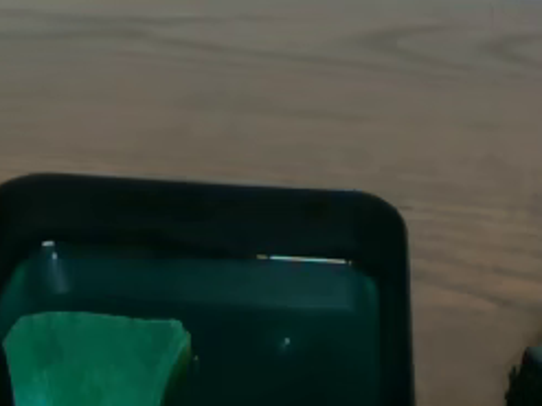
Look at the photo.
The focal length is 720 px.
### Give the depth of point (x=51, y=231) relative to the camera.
13.5 inches.

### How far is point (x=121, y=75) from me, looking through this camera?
19.1 inches.

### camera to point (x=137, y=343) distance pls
10.6 inches.

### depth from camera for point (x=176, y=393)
10.9 inches.

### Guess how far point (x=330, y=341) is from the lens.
11.9 inches.

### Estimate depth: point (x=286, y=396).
11.1 inches.

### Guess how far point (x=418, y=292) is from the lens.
12.9 inches.

